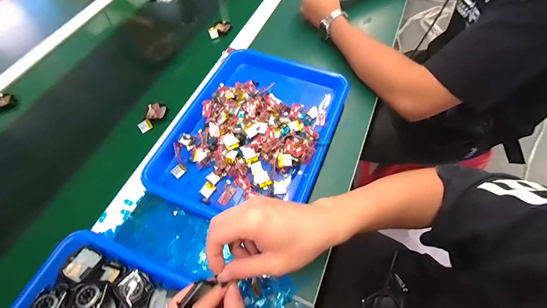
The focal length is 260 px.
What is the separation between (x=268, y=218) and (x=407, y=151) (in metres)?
0.595

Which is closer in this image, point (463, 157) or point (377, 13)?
point (463, 157)

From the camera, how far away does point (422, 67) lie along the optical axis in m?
0.410

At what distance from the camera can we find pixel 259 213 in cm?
23.8

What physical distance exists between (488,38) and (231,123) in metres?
0.401

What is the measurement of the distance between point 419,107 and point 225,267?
39.1 centimetres

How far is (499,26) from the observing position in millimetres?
353

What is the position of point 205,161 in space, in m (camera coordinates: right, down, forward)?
(-0.108, 0.011, 0.411)

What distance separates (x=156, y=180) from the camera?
0.399 meters

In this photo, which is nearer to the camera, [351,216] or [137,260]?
[351,216]

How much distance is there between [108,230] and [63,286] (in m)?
0.082

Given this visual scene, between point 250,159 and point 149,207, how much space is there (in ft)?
0.574

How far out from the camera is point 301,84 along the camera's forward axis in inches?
20.19

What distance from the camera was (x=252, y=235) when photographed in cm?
23.6

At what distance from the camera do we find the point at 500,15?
344mm

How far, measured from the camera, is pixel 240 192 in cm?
39.0

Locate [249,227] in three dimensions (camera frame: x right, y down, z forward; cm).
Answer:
(-2.2, 6.8, 23.8)

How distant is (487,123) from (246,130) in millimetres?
501

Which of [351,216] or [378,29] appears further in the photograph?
[378,29]

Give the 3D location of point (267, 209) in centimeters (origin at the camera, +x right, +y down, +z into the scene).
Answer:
(-0.6, 5.3, 24.4)

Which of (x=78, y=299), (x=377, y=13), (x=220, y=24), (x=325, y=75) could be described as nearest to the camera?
(x=78, y=299)

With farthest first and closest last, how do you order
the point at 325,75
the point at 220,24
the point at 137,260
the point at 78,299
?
the point at 220,24
the point at 325,75
the point at 137,260
the point at 78,299

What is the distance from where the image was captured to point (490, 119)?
0.525m
